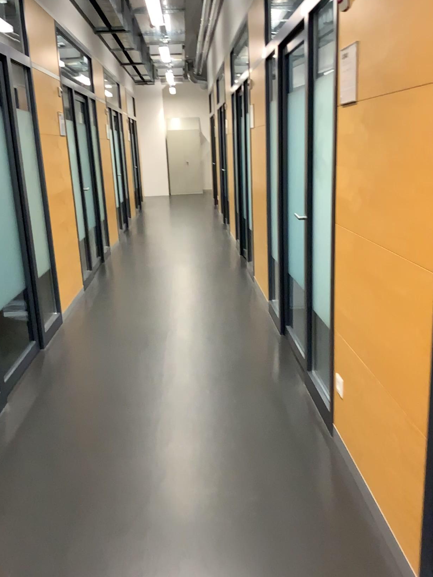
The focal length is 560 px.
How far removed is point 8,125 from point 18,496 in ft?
8.37

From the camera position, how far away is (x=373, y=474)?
210 centimetres

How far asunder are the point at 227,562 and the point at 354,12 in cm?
205

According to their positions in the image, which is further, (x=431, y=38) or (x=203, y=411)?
(x=203, y=411)

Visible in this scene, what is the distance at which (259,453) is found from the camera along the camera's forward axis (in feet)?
8.86

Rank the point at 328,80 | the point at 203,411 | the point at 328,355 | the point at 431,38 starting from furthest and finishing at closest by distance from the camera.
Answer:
1. the point at 203,411
2. the point at 328,355
3. the point at 328,80
4. the point at 431,38

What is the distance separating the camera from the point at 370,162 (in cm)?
200

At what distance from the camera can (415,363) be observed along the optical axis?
67.4 inches

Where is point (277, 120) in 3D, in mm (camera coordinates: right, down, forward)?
(435, -1186, 3959)

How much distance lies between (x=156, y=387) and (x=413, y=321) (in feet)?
6.86

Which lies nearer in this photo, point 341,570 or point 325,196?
point 341,570

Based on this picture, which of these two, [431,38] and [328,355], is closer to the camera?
[431,38]

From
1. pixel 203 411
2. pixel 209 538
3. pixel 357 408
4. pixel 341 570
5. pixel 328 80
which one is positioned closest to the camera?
pixel 341 570

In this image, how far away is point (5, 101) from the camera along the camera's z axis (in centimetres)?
392

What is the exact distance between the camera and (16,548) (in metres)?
2.10

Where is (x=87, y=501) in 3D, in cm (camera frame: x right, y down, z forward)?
(-54, 90, 237)

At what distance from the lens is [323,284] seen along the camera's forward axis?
9.29ft

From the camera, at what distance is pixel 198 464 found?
8.63 ft

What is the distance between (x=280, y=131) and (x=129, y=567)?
2906 mm

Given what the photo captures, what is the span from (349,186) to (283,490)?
1.31 meters

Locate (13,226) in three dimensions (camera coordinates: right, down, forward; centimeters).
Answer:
(-139, -43, 384)

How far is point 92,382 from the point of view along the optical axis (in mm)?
3599

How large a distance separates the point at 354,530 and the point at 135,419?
1378mm
